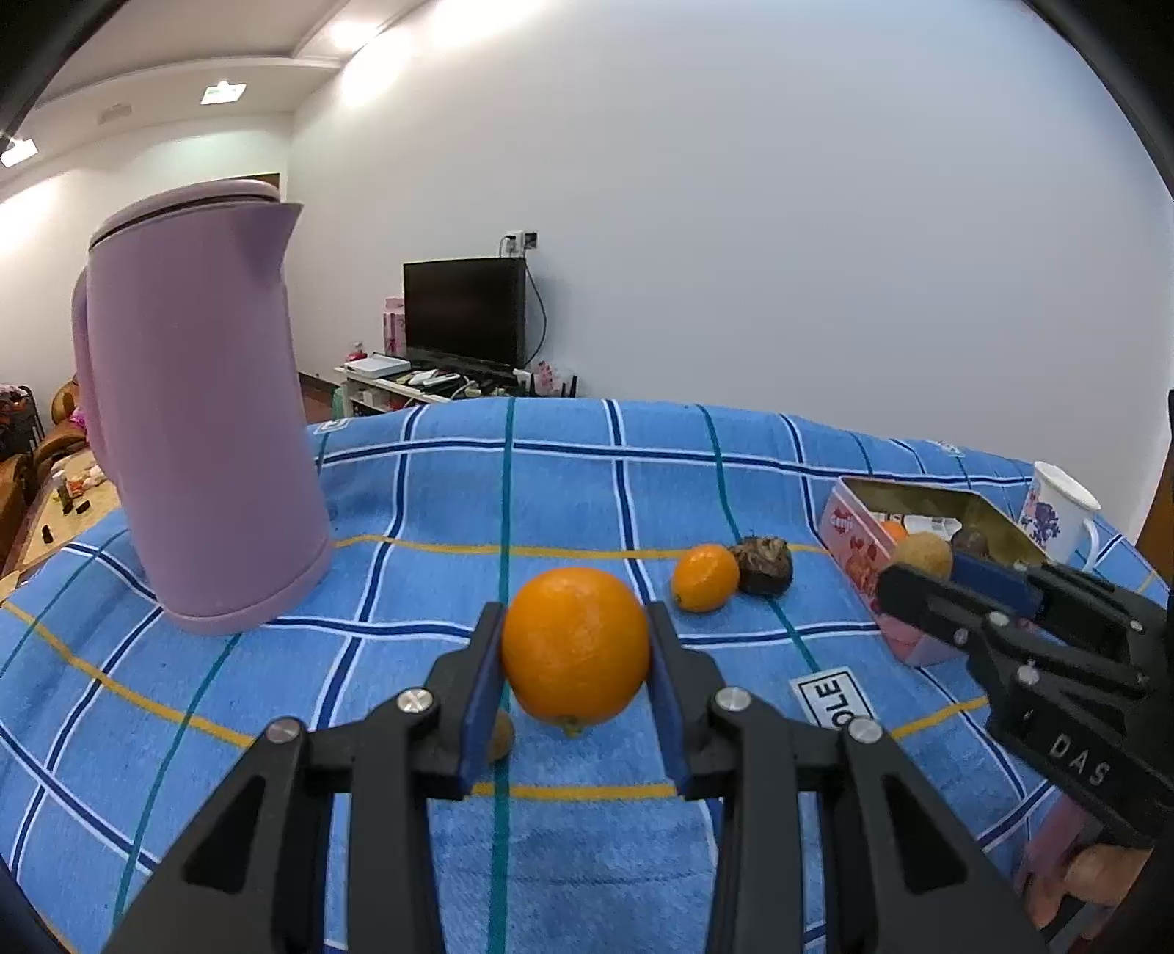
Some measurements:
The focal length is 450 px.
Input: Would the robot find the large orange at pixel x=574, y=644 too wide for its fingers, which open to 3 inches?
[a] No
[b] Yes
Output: [a]
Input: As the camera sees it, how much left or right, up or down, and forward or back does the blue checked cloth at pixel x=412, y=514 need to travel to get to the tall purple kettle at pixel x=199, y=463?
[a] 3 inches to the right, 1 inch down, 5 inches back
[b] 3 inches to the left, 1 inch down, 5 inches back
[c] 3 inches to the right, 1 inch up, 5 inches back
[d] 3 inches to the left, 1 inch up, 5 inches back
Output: [d]
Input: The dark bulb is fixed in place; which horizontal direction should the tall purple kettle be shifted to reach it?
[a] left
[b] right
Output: [b]
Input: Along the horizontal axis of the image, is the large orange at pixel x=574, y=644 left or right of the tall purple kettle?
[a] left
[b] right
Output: [b]
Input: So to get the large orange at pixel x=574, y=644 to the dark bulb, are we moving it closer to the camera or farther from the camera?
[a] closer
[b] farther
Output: [b]
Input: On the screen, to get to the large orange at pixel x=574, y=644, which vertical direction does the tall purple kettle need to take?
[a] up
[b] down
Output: [b]
